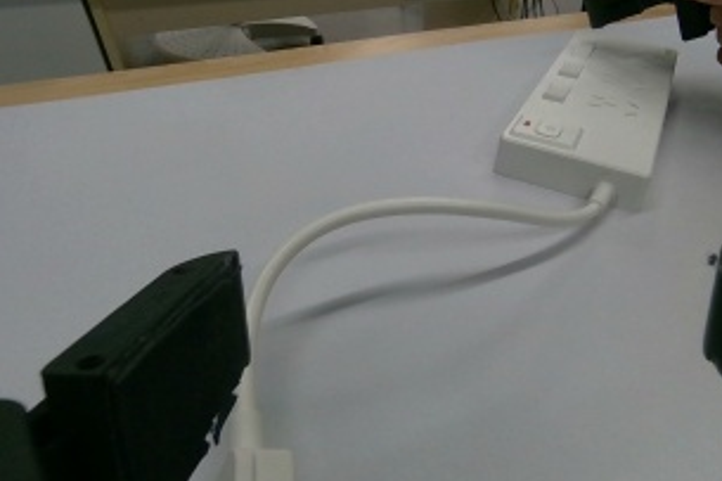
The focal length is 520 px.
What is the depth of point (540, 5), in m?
1.631
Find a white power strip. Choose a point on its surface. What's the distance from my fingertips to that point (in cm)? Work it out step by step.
Where the fingertips would meet: pixel (465, 273), depth ≈ 11.4 cm
White power strip: pixel (583, 133), depth ≈ 30.4 cm
Forward = object depth - fingertip depth = 30.4 - 11.4 = 19.0 cm
Right of the fingertips ≈ 8.6 cm
Down from the fingertips ≈ -7.0 cm
Distance = sqrt(forward^2 + right^2 + down^2) = sqrt(19.0^2 + 8.6^2 + (-7.0)^2) = 22.0 cm
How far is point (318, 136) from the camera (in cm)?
33.7
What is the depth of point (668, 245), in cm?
26.7
